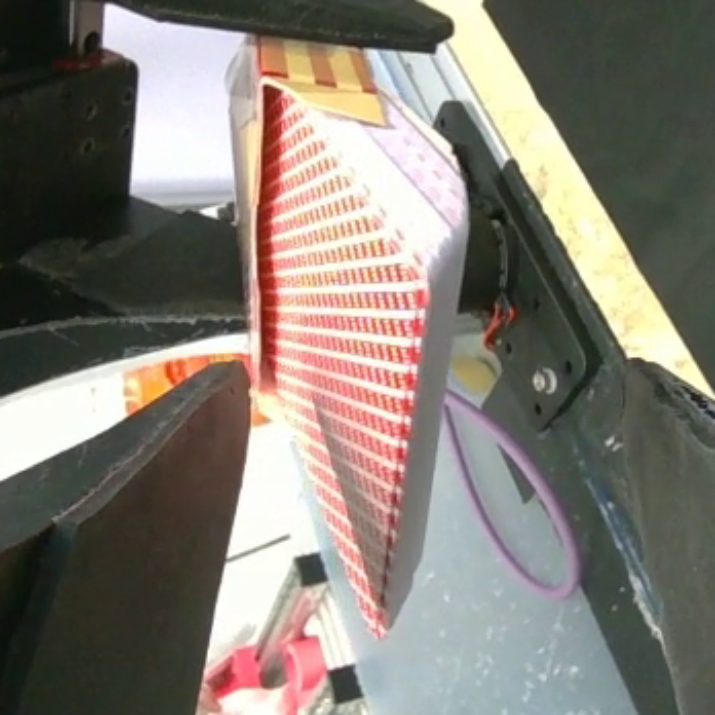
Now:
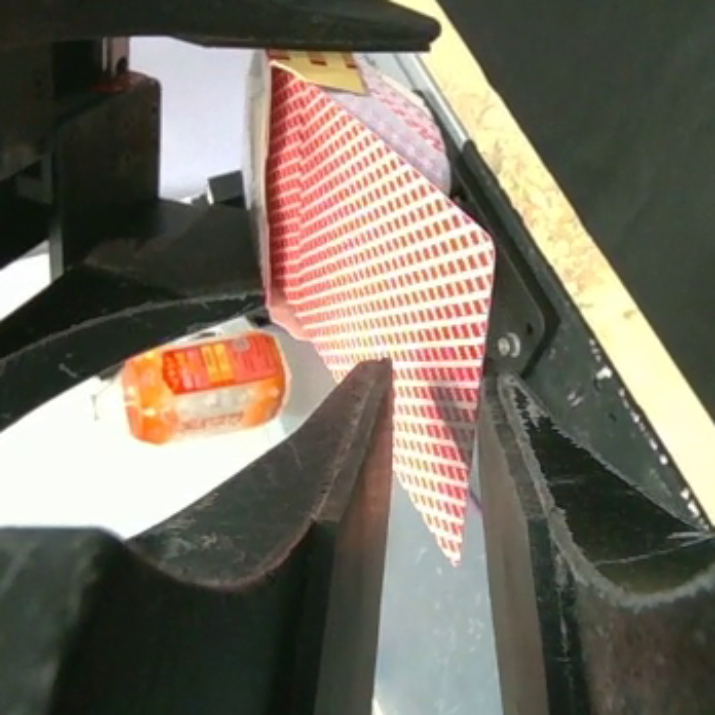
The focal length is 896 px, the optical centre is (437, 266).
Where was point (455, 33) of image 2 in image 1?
[502, 45]
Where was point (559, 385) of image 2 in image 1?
[597, 427]
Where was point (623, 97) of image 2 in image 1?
[694, 134]
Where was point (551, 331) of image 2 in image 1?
[592, 371]
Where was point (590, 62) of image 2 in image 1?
[658, 93]
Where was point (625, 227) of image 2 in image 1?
[685, 271]
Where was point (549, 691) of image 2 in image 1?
on the gripper
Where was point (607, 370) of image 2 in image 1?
hidden
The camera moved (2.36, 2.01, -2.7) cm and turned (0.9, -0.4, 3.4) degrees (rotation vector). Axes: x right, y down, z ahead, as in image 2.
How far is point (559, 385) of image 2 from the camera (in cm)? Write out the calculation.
In image 1: (597, 427)
Lens distortion: small
With the camera's turn undone = (597, 427) rotated by (-0.9, 0.4, -3.4) degrees = (614, 432)
Parallax in x = 614 - 559 = 55 px
Pixels from centre = 614 - 437 = 177 px
Depth = (focal length * move right - pixels from centre * move ahead) / parallax = (896 * 2.36 - 177 * (-2.7)) / 55 = (2114.56 - (-477.9)) / 55 = 2592.46 / 55 = 47.1 cm
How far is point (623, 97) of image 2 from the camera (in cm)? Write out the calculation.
In image 1: (694, 134)
Lens distortion: small
With the camera's turn undone = (694, 134) rotated by (-0.9, 0.4, -3.4) degrees = (692, 133)
Parallax in x = 692 - 623 = 69 px
Pixels from centre = 692 - 437 = 255 px
Depth = (focal length * move right - pixels from centre * move ahead) / parallax = (896 * 2.36 - 255 * (-2.7)) / 69 = (2114.56 - (-688.5)) / 69 = 2803.06 / 69 = 40.6 cm
